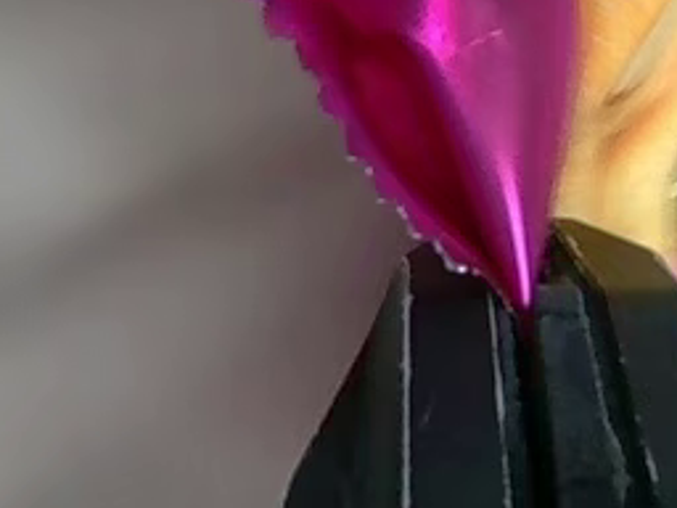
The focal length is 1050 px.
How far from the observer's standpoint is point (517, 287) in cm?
7.4

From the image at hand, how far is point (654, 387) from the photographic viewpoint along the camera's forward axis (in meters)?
0.066

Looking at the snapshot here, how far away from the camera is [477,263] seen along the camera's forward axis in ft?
0.249

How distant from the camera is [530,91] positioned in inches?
3.04

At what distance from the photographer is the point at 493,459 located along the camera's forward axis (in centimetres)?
6.4

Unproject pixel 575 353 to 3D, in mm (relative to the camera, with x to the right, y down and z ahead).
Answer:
(16, 7, 70)

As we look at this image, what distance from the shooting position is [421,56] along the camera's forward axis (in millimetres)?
74

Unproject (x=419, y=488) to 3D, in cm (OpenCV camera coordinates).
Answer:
(0.5, 1.4, 6.2)

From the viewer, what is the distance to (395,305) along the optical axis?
7.5 cm

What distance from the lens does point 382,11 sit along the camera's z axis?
76mm

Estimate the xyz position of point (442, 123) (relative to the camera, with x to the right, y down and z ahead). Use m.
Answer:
(0.008, -0.010, 0.075)

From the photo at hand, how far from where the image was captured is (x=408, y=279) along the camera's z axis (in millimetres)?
78
